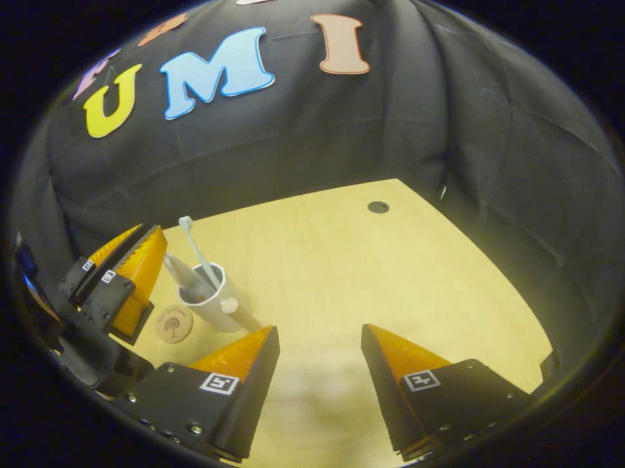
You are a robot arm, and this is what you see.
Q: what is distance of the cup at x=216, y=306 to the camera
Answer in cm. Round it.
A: Approximately 23 cm.
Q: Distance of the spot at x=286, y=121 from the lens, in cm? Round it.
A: Approximately 50 cm.
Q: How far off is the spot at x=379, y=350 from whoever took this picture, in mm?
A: Approximately 101 mm.
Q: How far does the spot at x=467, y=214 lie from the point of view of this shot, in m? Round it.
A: Approximately 0.52 m.
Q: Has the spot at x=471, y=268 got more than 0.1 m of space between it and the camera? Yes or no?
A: Yes.
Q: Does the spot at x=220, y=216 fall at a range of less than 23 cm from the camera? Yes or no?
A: No.
